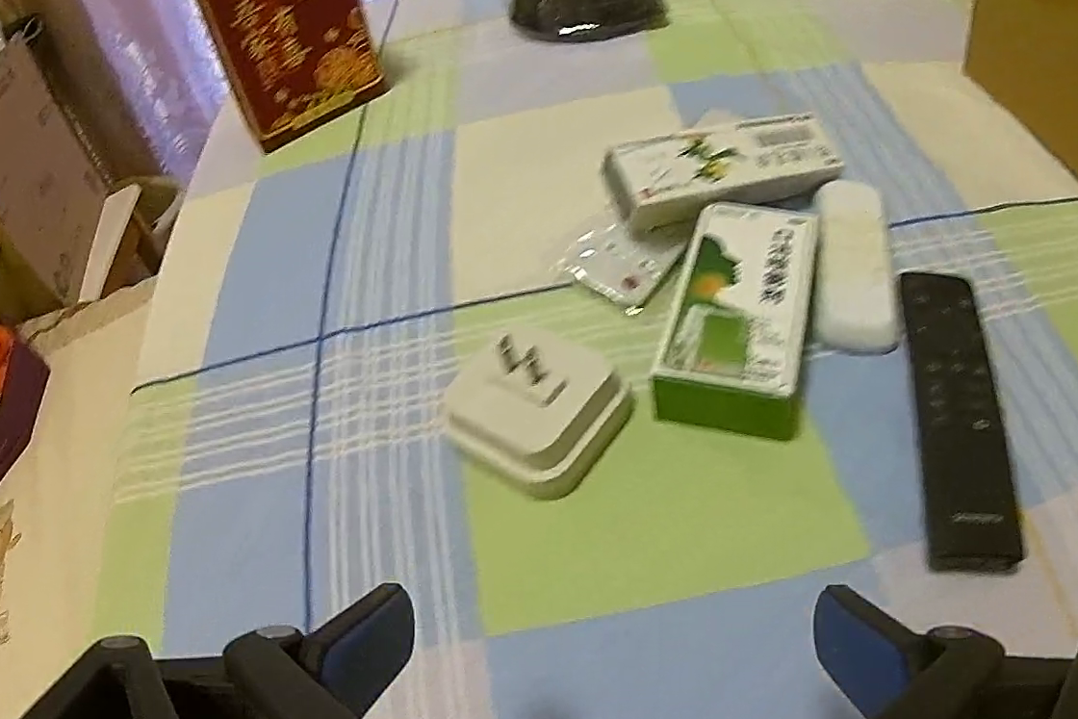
For a 100 millimetres opening, is the white charger at x=538, y=402 narrow enough?
Answer: Yes.
dist the cardboard box at x=282, y=12 to the white charger at x=538, y=402 (millimetres)? A rough figure will do. Number only.
Answer: 347
Ranking the white charger at x=538, y=402 and the cardboard box at x=282, y=12 by distance from the camera, which comes out farther?
Answer: cardboard box
